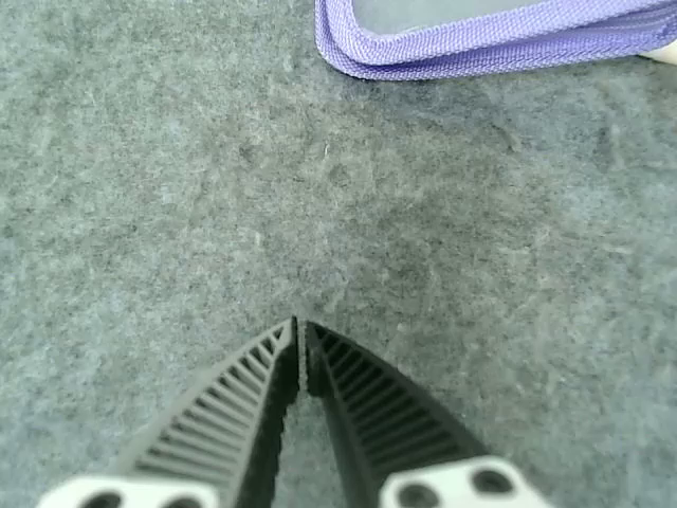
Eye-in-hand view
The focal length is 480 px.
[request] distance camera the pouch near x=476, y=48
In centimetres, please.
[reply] 16.0 centimetres
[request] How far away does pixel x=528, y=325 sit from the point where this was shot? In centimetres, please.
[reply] 15.8 centimetres
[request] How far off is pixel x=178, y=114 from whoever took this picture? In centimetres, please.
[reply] 16.1 centimetres
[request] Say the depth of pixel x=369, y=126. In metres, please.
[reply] 0.164 metres
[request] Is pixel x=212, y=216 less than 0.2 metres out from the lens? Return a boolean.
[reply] True
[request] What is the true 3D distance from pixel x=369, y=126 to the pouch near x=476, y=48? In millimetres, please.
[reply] 43 millimetres
